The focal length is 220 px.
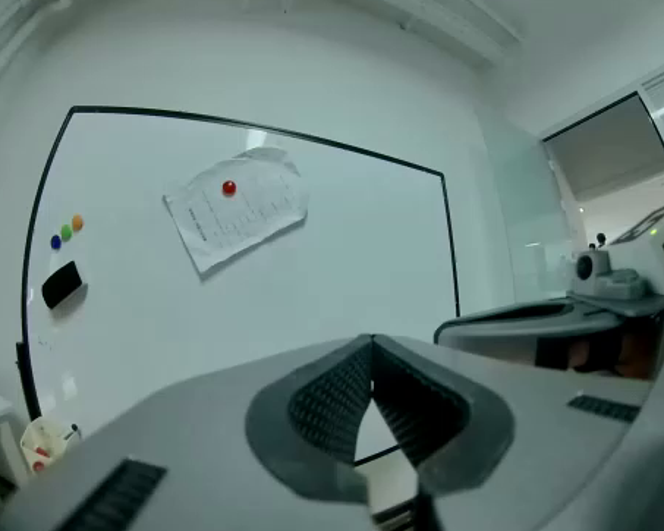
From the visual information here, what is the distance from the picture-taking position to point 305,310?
51.4cm

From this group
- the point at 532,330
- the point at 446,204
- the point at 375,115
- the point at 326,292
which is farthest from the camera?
the point at 375,115

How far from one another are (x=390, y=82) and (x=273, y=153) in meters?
1.224

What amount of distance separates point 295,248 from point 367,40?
1720 mm

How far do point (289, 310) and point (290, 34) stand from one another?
1.572m

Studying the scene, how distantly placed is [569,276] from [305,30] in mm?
2655

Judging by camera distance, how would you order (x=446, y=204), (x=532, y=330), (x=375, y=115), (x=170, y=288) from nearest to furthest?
(x=532, y=330) → (x=170, y=288) → (x=446, y=204) → (x=375, y=115)

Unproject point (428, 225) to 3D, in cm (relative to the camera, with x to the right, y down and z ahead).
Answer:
(32.2, -13.0, 68.3)

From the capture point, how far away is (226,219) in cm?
46.6

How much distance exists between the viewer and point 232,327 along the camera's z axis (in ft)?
1.501

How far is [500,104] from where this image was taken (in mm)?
1432

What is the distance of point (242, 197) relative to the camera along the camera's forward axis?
0.479 meters

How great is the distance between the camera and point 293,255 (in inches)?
20.33

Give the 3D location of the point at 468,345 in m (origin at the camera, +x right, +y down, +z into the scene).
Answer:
(0.076, 0.049, 0.113)

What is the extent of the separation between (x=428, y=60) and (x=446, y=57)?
1.326 ft

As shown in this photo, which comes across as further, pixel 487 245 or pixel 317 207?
pixel 487 245

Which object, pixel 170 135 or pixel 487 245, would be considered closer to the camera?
pixel 170 135

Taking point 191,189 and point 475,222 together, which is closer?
point 191,189

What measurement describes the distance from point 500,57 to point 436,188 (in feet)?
7.440

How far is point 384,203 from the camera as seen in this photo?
2.036 ft

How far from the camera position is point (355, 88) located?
3.365ft

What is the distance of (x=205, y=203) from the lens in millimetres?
451

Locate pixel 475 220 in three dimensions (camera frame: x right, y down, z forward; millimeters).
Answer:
(885, -255, 1169)
